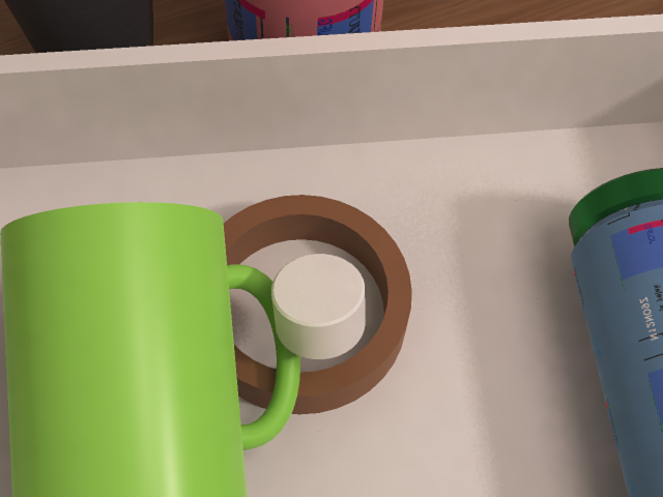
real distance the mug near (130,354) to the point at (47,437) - 38 mm
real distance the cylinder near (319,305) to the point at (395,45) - 129 mm
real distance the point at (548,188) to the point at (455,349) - 99 mm
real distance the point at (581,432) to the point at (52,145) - 277 mm
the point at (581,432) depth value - 422 mm
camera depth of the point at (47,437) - 320 mm
